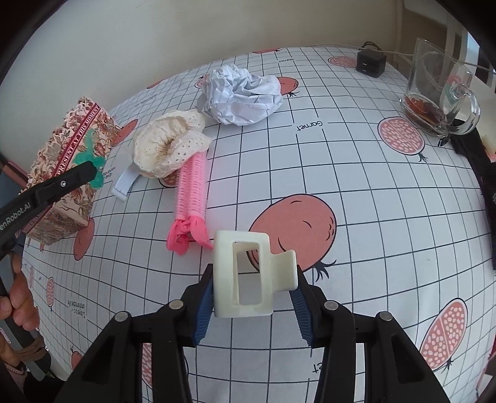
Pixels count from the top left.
Jaw opening for the white clip at 278,269, in millimetres? ~45 mm
what is distance of the white clip at 278,269 to the camera
In millimetres, please. ~103 mm
